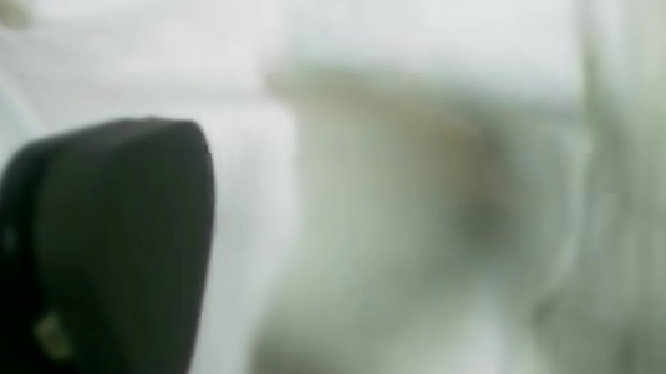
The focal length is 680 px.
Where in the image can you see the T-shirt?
[415,67]

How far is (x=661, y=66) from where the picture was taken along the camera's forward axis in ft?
0.307

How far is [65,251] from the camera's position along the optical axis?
7.5 cm

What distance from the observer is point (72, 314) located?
77 millimetres

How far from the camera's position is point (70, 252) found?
0.248ft
